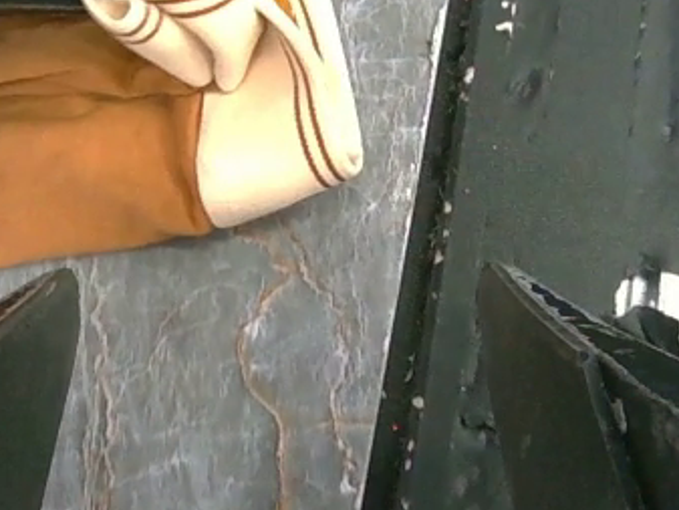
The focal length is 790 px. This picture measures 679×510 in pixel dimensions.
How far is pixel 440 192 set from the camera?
18.5cm

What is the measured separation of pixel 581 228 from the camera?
179 mm

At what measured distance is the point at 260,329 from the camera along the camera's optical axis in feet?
0.605

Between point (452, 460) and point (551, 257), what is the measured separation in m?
0.049

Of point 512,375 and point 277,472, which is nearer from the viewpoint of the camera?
point 512,375

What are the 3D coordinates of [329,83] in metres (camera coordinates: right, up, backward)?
(-0.002, 0.037, -0.170)

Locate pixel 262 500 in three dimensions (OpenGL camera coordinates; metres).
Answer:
(-0.017, -0.054, -0.179)

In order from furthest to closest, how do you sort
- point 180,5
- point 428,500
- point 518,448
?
point 428,500
point 180,5
point 518,448

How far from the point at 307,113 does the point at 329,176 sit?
1.4cm

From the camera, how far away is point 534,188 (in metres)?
0.182

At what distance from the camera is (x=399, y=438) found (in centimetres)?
17.9

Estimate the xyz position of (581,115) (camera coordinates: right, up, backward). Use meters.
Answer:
(0.055, 0.032, -0.183)

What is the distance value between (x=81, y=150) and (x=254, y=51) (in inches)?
1.82

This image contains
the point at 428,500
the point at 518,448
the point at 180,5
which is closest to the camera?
the point at 518,448

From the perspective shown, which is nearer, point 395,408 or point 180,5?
point 180,5

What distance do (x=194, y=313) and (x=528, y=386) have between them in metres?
0.089

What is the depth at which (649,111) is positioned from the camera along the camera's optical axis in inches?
7.13

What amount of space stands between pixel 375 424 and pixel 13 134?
0.352ft

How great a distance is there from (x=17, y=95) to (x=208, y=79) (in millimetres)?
48

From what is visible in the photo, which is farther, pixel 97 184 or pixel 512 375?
pixel 97 184

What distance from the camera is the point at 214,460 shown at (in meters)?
0.181

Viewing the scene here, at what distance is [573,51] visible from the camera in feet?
0.607

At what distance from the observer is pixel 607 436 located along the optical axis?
0.095 metres
